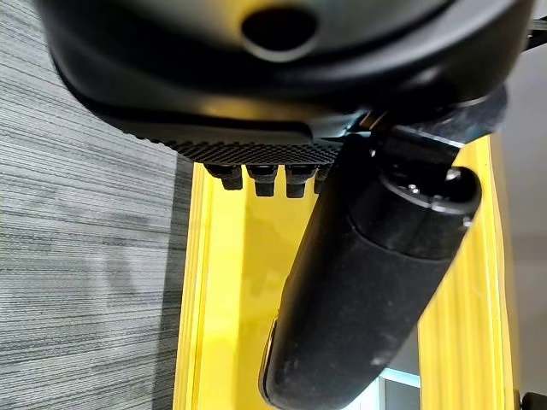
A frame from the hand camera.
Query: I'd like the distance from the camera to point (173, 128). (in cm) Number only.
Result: 6.2
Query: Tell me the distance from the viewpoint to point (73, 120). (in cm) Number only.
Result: 54.8
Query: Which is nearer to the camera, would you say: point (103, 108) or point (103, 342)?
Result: point (103, 108)
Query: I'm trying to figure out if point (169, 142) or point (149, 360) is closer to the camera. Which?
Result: point (169, 142)
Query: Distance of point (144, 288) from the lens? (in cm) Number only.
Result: 64.3
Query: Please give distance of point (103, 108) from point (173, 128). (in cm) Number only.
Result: 1.6
